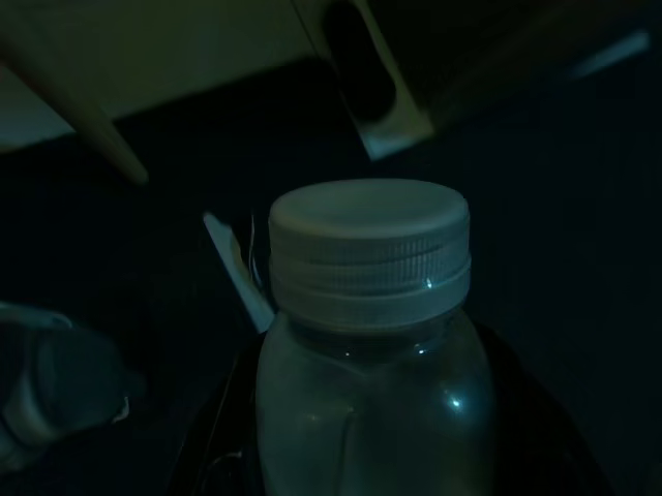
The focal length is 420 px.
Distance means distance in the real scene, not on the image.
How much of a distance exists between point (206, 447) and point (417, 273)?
0.042 m

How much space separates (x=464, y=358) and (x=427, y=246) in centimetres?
2.2

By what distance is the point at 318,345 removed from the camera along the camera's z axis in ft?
0.227

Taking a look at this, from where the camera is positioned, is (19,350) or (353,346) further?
(19,350)

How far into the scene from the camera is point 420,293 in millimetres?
65

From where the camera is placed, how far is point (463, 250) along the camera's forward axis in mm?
74

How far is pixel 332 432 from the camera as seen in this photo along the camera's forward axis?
69 millimetres

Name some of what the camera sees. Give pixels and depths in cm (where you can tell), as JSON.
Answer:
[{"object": "clear plastic bottle", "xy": [367, 381]}, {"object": "white screw cap", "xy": [367, 254], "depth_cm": 6.2}]

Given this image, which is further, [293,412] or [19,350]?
[19,350]

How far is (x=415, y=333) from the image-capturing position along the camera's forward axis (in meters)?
0.067

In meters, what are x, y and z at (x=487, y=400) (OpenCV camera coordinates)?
(0.027, 0.027, 0.071)

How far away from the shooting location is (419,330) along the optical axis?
0.067 m

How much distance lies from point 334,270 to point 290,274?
0.011 metres

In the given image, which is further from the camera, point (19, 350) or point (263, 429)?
point (19, 350)

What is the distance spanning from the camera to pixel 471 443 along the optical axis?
0.070 meters

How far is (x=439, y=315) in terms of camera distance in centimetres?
6.8

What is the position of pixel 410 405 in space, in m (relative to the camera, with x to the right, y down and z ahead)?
(0.013, 0.027, 0.068)
